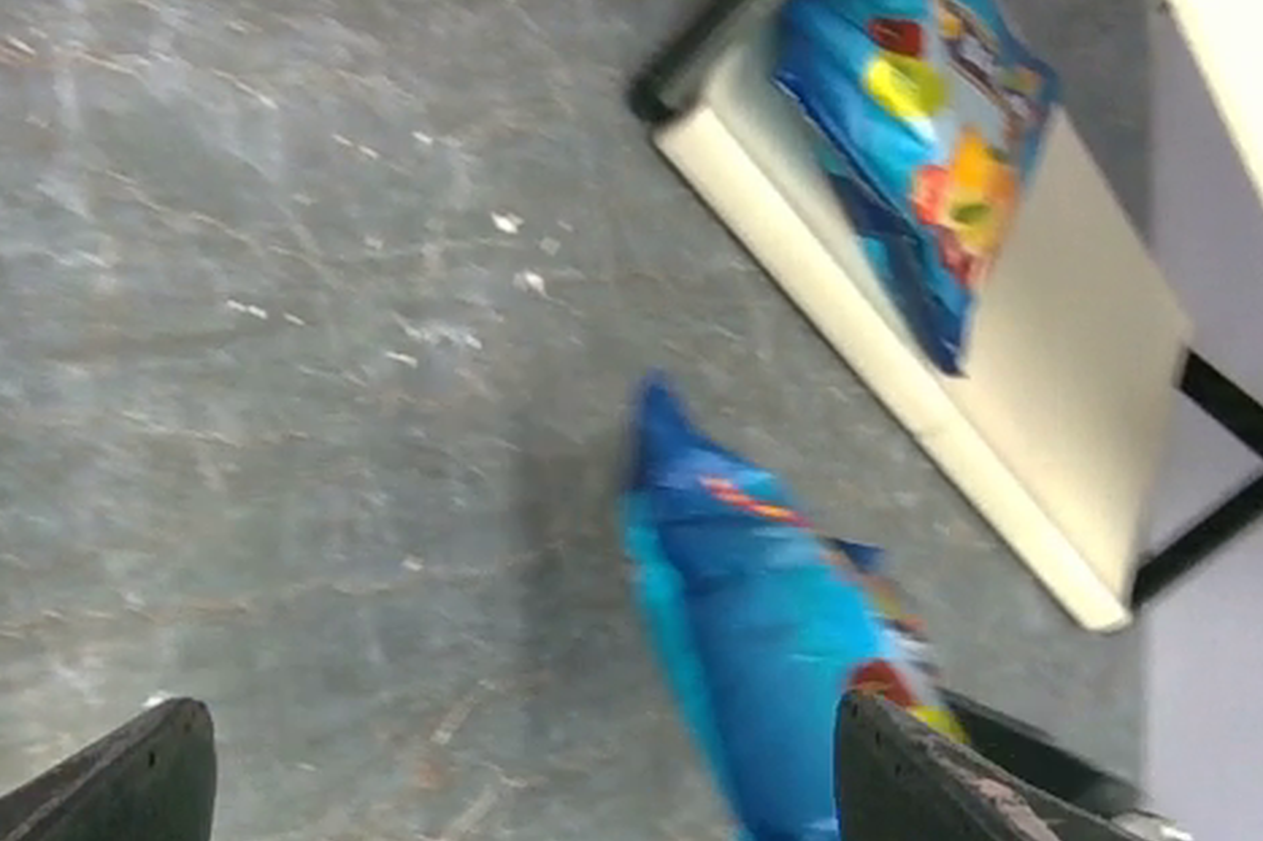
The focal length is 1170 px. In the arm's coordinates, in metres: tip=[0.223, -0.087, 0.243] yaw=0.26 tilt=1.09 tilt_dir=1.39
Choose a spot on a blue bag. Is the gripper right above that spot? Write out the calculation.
Blue bag: pixel (774, 631)
Spot straight below the gripper: (3, 674)
Error right in the picture ~ 0.176 m
Error up in the picture ~ 0.011 m
Picture right, in the arm's axes = (cos(yaw), sin(yaw)) = (cos(0.26), sin(0.26)) = (0.966, 0.257)
Picture up, in the arm's axes = (-sin(yaw), cos(yaw)) = (-0.257, 0.966)
Move = error right * picture right + error up * picture up = 0.176 * (0.966, 0.257) + 0.011 * (-0.257, 0.966) = (0.167, 0.056) m
Goal = tip + move = (0.223, -0.087) + (0.167, 0.056) = (0.390, -0.031) m
Length of the move = sqrt(0.167**2 + 0.056**2) = 0.176 m
Lined up (within 0.02 m)? 0.176 >= 0.02, so no
